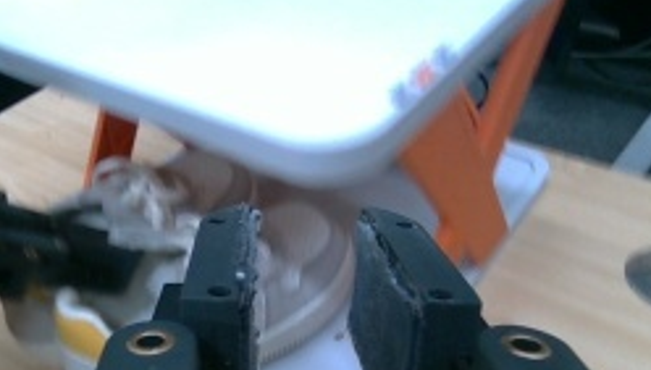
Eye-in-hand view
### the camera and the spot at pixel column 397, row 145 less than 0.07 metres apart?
No.

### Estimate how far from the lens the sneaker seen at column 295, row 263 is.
I'd estimate 0.289 metres.

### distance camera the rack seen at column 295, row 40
Somewhere near 0.209 metres.

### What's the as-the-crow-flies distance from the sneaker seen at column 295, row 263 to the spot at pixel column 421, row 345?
I get 0.217 metres.

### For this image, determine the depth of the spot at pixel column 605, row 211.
About 0.381 metres.

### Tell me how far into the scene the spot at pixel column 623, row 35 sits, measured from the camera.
The camera is 1.835 metres from the spot at pixel column 623, row 35.

